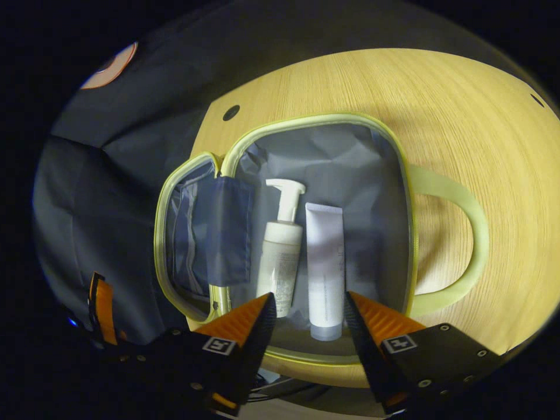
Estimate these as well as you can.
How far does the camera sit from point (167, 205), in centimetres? Roughly 34.8 centimetres
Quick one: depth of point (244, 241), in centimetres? Roughly 24.3 centimetres
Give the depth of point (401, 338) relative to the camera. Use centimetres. Roughly 5.3 centimetres
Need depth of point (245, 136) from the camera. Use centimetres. Roughly 22.8 centimetres
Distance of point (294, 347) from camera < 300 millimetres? Yes
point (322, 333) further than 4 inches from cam Yes
